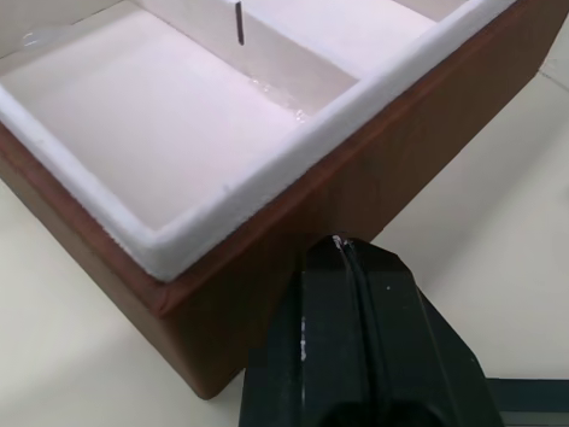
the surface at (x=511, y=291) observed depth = 4.9 inches
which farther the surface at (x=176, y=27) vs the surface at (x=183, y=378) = the surface at (x=176, y=27)
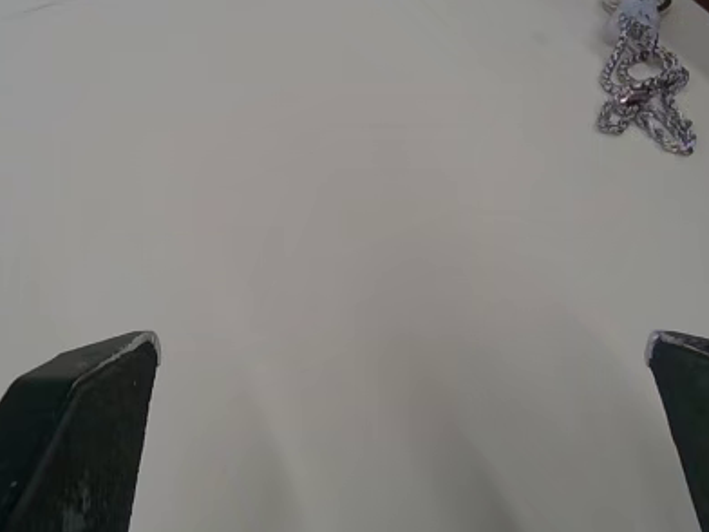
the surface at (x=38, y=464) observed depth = 2.5 inches
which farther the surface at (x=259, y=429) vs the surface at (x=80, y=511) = the surface at (x=259, y=429)
